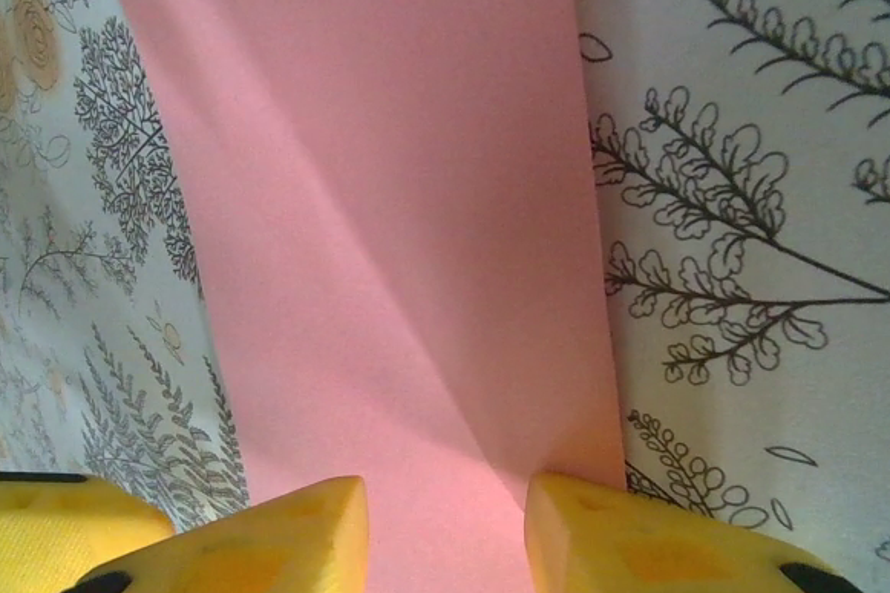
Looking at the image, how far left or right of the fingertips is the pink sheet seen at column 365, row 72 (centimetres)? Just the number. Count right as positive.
-1.3
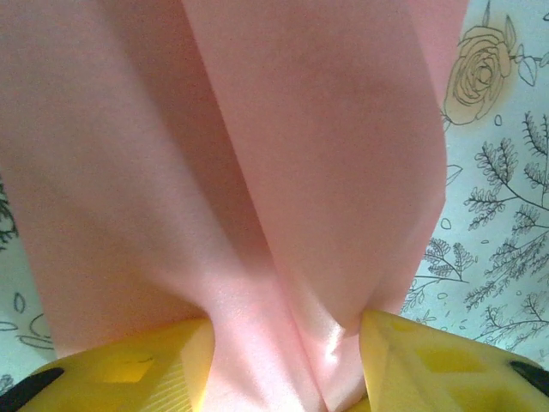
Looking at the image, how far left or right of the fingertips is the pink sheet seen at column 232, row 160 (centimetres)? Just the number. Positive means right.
-1.2
